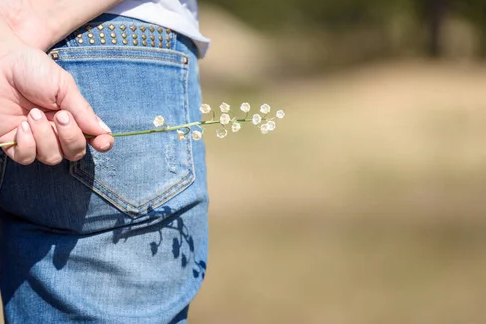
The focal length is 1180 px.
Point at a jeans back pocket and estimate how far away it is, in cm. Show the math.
Location: (128, 111)
Edge pixels: (122, 49), (146, 211)
Size in the image = sqrt((146 - 122)^2 + (211 - 49)^2) = 164 px
Actual size ≈ 14.0 cm
Distance from the camera = focal length * actual size / size in the image = 1180 * 14.0 / 164 = 100.7 cm
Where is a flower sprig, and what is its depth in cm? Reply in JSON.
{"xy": [198, 132], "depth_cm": 103.2}
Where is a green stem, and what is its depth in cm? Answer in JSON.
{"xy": [117, 135], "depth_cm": 99.1}
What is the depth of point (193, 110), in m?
1.07
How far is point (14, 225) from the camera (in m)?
1.05
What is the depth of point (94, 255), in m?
1.02
